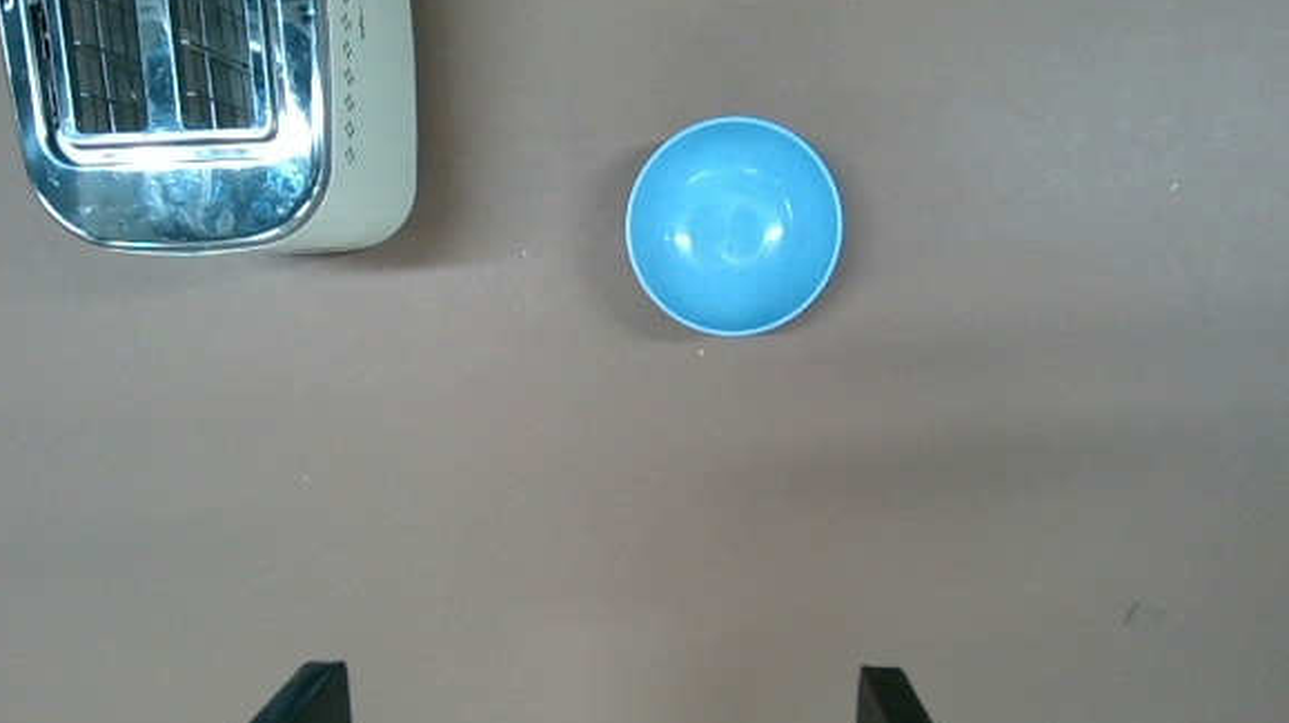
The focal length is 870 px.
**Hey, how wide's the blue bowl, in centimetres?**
13.5

